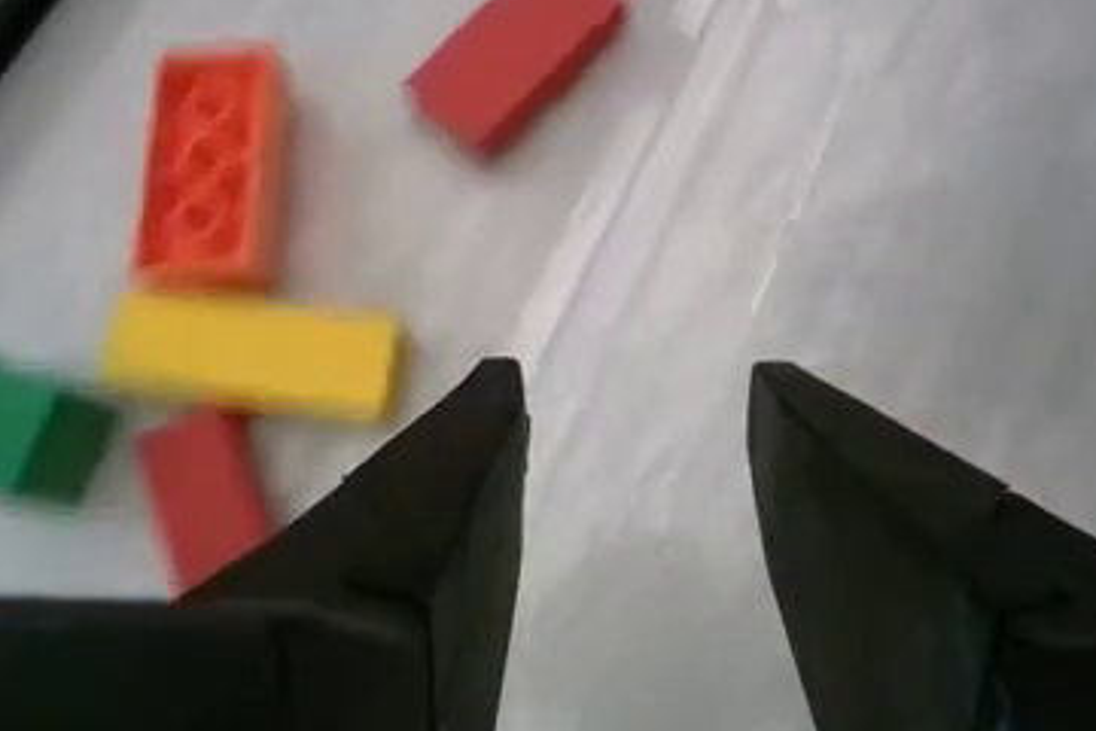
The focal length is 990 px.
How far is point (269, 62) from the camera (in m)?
0.27
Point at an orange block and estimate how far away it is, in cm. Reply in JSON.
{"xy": [214, 169], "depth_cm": 26.6}
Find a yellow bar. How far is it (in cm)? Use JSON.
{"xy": [248, 351], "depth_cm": 24.9}
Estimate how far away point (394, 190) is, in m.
0.28
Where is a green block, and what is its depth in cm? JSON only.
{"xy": [16, 434], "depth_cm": 23.4}
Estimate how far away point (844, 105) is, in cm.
27.1
